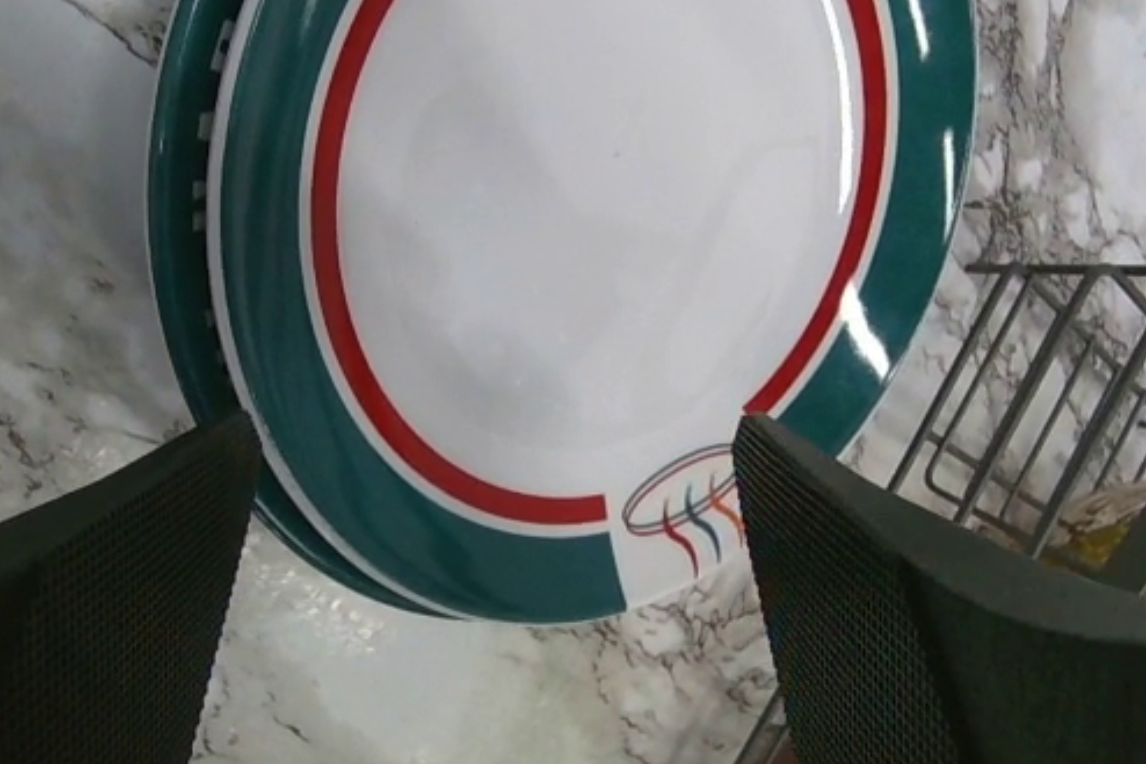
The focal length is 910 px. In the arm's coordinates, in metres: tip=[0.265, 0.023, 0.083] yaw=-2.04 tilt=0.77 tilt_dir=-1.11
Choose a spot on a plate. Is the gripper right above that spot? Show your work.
Plate: at (590, 145)
Going straight down, the gripper lands at: (398, 361)
Offset right in the image ≈ 0.049 m
Offset up in the image ≈ 0.040 m
Image right, in the arm's axes = (cos(yaw), sin(yaw)) = (cos(-2.04), sin(-2.04)) = (-0.452, -0.892)
Image up, in the arm's axes = (-sin(yaw), cos(yaw)) = (0.892, -0.452)
Move = offset right * image right + offset up * image up = 0.049 * (-0.452, -0.892) + 0.040 * (0.892, -0.452) = (0.014, -0.062) m
Goal = tip + move = (0.265, 0.023) + (0.014, -0.062) = (0.279, -0.039) m
Length of the move = sqrt(0.014^2 + (-0.062)^2) = 0.064 m
Lined up (within 0.02 m)? 0.064 >= 0.02, so no
